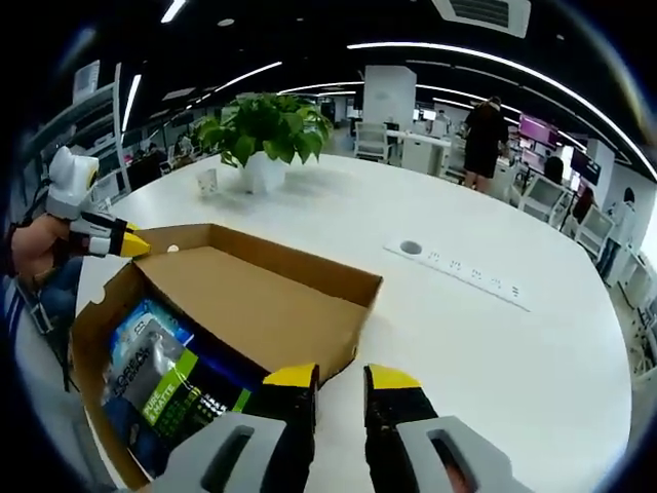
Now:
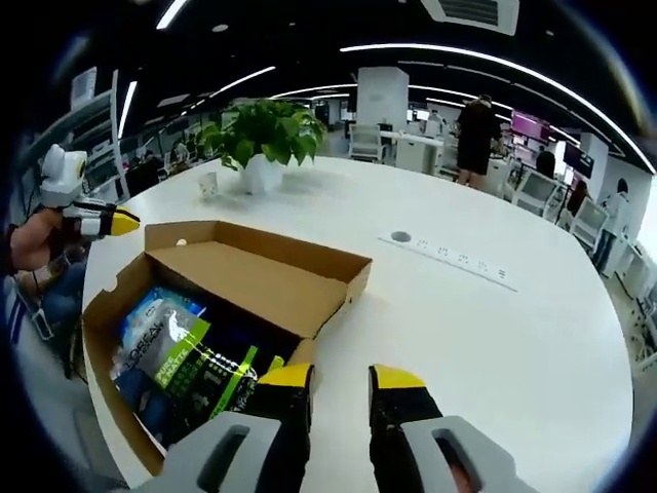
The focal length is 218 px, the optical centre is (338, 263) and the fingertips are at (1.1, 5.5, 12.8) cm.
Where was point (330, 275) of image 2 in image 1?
[334, 294]
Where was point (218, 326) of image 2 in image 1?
[206, 360]
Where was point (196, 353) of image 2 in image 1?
[184, 391]
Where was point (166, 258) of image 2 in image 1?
[154, 271]
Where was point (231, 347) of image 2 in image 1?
[220, 388]
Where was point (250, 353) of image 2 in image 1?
[242, 398]
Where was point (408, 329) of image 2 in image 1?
[417, 354]
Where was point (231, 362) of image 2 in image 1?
[221, 405]
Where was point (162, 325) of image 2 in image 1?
[148, 351]
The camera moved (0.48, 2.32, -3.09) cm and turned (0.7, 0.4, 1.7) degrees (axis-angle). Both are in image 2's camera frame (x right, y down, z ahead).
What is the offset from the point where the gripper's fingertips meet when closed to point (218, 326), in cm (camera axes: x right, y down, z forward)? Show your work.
Same point in image 1: (206, 360)
Lens distortion: too large to triangulate
Estimated depth ≈ 16.2 cm
Right of the camera ≈ -10.4 cm
Down from the camera ≈ 5.4 cm
Offset = (right, down, depth) - fingertips = (-10.4, 5.4, 16.2) - (1.1, 5.5, 12.8) = (-11.5, -0.1, 3.4) cm
Would the fingertips close on that exact spot? no
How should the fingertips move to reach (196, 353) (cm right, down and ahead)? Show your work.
Same point in image 1: (184, 391)
Lens distortion: too large to triangulate
Estimated depth ≈ 13.6 cm
Right of the camera ≈ -11.4 cm
Down from the camera ≈ 7.2 cm
Offset = (right, down, depth) - fingertips = (-11.4, 7.2, 13.6) - (1.1, 5.5, 12.8) = (-12.5, 1.7, 0.8) cm
Would the fingertips close on that exact spot? no
